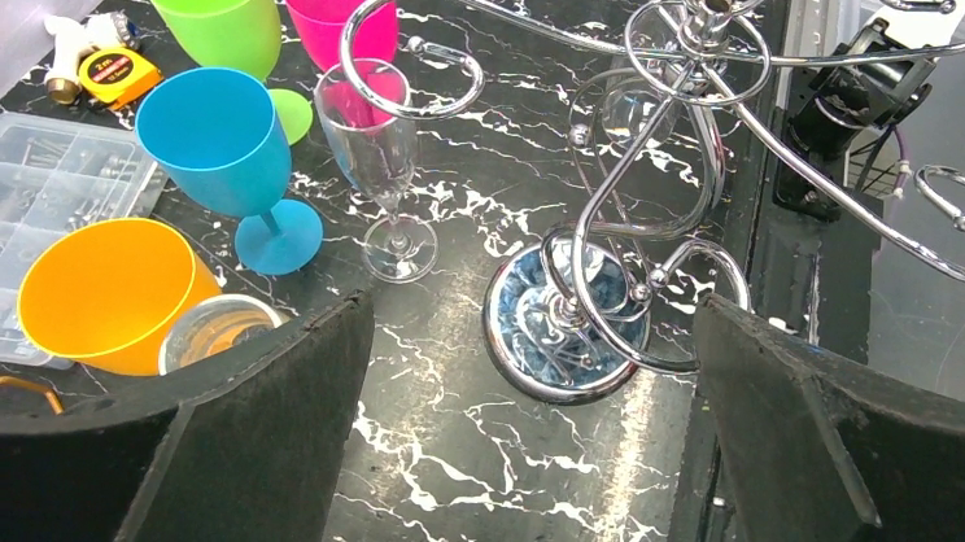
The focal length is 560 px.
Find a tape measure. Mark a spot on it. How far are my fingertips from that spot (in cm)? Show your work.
Where the fingertips would meet: at (530, 303), depth ≈ 14.9 cm
Tape measure: at (119, 75), depth ≈ 53.5 cm
Ahead = object depth − fingertip depth = 53.5 − 14.9 = 38.6 cm
Right of the fingertips ≈ -40.4 cm
Down from the fingertips ≈ -17.3 cm
Distance = √(ahead² + right² + down²) = √(38.6² + (-40.4)² + (-17.3)²) = 58.5 cm
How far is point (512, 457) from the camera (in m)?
0.439
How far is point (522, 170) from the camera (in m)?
0.560
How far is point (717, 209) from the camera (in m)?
0.567
